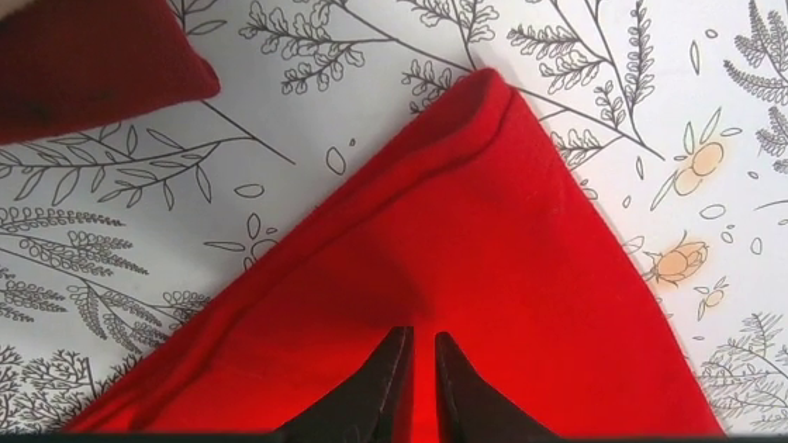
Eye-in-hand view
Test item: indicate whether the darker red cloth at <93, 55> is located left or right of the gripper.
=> Left.
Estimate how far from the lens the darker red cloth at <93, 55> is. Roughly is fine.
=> Roughly 8 cm.
